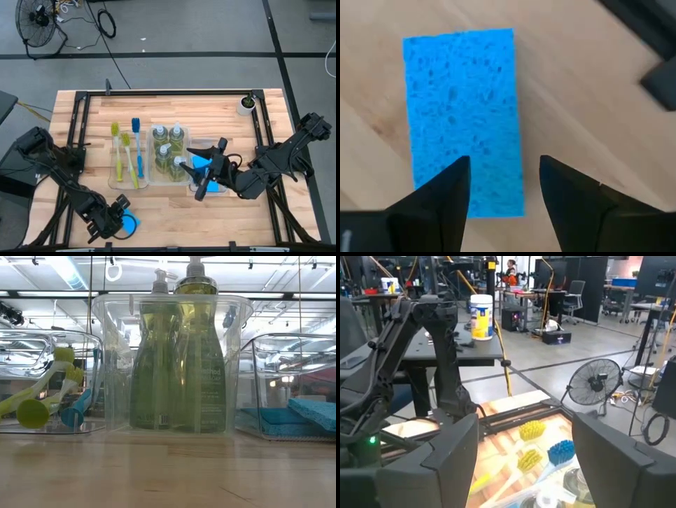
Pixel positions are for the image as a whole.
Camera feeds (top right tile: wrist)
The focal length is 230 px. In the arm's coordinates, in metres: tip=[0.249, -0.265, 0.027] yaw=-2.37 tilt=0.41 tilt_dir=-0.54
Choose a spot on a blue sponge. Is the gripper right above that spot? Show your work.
Blue sponge: at (464, 113)
Spot straight below the gripper: (508, 164)
Error right in the picture ≈ -0.024 m
Error up in the picture ≈ 0.029 m
Picture right, in the arm's axes = (cos(yaw), sin(yaw)) = (cos(-2.37), sin(-2.37)) = (-0.717, -0.697)
Picture up, in the arm's axes = (-sin(yaw), cos(yaw)) = (0.697, -0.717)
Move = error right × picture right + error up × picture up = -0.024 × (-0.717, -0.697) + 0.029 × (0.697, -0.717) = (0.037, -0.004) m
Goal = tip + move = (0.249, -0.265) + (0.037, -0.004) = (0.286, -0.269) m
Distance to move = √(0.037² + (-0.004)²) = 0.037 m
Lined up (within 0.02 m)? 0.037 ≥ 0.02, so no
